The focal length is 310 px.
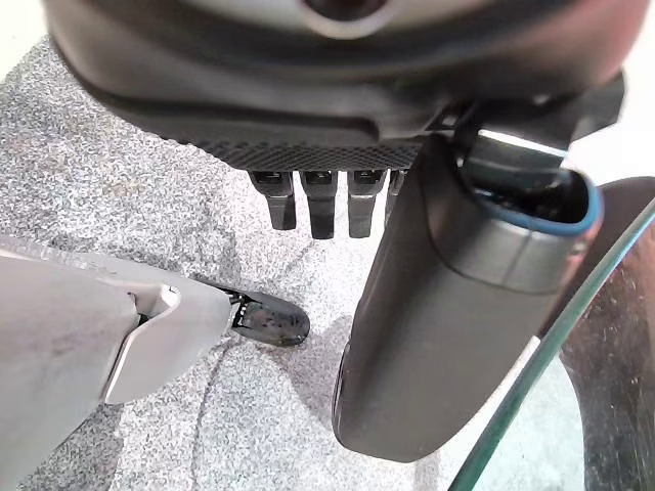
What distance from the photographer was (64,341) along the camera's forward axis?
0.111m

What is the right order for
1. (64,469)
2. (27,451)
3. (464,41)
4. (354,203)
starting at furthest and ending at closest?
(64,469)
(354,203)
(27,451)
(464,41)

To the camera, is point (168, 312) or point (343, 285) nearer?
point (168, 312)

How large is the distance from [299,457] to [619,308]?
17.87 inches

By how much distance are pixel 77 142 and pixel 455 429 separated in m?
0.590

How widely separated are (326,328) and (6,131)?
53.9 centimetres

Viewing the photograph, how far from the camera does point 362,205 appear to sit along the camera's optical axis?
0.164 meters

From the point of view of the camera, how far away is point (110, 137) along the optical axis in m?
0.458

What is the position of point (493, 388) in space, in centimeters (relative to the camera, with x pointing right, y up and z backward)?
(3.3, -2.8, -6.7)

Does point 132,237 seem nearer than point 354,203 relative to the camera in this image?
No

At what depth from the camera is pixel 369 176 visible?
0.127 meters

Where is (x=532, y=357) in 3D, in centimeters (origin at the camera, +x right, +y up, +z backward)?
(10.8, -5.6, -17.5)

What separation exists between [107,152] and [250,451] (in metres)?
0.486

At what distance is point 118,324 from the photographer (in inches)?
5.63

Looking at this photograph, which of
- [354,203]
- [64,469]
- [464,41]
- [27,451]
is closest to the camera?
[464,41]

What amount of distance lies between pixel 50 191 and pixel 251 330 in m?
0.338

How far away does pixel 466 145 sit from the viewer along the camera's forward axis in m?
0.053

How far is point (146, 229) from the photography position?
1.485 feet

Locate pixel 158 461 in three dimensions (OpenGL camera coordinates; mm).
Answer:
(-252, -281, -425)

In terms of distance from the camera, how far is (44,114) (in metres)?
0.440

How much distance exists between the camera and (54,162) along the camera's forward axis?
435mm

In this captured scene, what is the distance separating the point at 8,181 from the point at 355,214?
52.7cm

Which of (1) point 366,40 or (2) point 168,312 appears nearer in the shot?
(1) point 366,40
